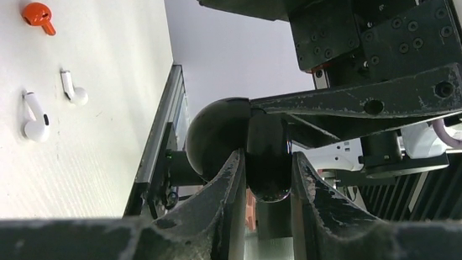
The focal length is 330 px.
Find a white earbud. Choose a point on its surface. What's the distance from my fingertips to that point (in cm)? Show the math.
Where the fingertips would meet: pixel (268, 152), depth ~ 14.9 cm
White earbud: pixel (36, 128), depth ~ 21.2 cm
Ahead = object depth - fingertip depth = 21.2 - 14.9 = 6.3 cm
Right of the fingertips ~ -15.3 cm
Down from the fingertips ~ -0.8 cm
Total distance = sqrt(ahead**2 + right**2 + down**2) = sqrt(6.3**2 + (-15.3)**2 + (-0.8)**2) = 16.6 cm
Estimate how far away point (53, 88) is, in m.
0.246
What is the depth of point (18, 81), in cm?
20.6
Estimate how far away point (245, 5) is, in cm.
19.6
